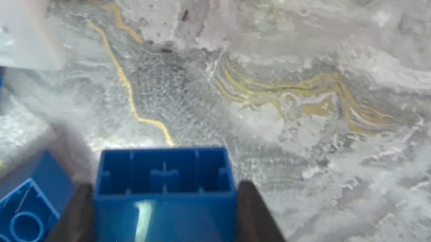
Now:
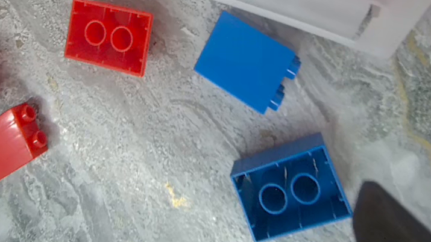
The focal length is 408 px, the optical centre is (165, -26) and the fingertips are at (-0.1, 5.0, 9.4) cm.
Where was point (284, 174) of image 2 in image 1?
[1, 220]
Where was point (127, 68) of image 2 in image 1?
out of view
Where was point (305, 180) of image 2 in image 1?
[24, 218]
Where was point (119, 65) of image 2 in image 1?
out of view
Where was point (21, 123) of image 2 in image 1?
out of view
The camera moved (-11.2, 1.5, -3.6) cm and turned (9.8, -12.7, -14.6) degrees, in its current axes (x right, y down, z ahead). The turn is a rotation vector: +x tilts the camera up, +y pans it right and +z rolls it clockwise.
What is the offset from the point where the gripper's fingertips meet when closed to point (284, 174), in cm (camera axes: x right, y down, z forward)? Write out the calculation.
Match in image 1: (1, 220)
Lens distortion: small
With the camera's turn undone = (1, 220) rotated by (-9.8, 12.7, 14.6) degrees = (20, 258)
Parallax in x = 20 - 284 = -264 px
Pixels from centre = 20 - 165 = -145 px
Depth = (focal length * move right - pixels from centre * move ahead) / parallax = (408 * (-11.2) - (-145) * (-3.6)) / (-264) = (-4569.6 - 522) / (-264) = -5091.6 / (-264) = 19.3 cm
Right of the camera ~ 5.6 cm
Down from the camera ~ 8.9 cm
From the fingertips = (right, down, depth) - fingertips = (5.6, 8.9, 19.3) - (-0.1, 5.0, 9.4) = (5.7, 3.9, 9.9) cm
Would closing now pinch that exact spot? no
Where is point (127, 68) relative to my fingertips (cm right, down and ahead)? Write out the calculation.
Match in image 1: out of view, so can't triangulate
Estimated depth ~ 21.9 cm
Right of the camera ~ -2.0 cm
Down from the camera ~ 4.7 cm
From the fingertips = (right, down, depth) - fingertips = (-2.0, 4.7, 21.9) - (-0.1, 5.0, 9.4) = (-1.9, -0.3, 12.5) cm
Would closing now pinch that exact spot? no
